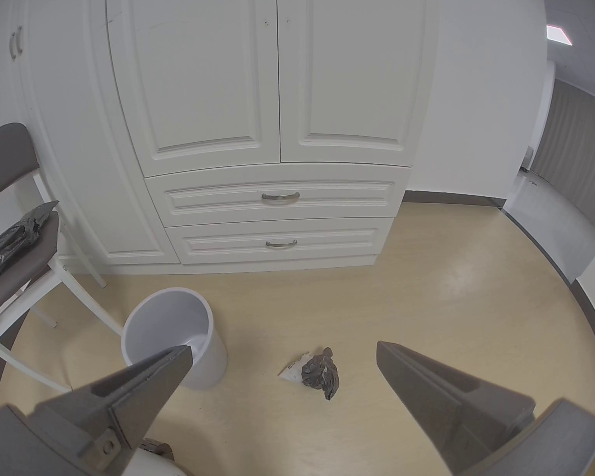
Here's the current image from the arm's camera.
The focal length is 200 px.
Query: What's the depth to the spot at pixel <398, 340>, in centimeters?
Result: 60.4 centimeters
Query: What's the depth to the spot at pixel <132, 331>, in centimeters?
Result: 35.6 centimeters
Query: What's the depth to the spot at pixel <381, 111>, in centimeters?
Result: 45.2 centimeters
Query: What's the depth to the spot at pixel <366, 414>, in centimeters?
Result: 42.6 centimeters
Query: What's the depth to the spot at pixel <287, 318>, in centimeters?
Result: 65.4 centimeters
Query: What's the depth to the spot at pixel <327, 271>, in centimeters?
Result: 82.8 centimeters
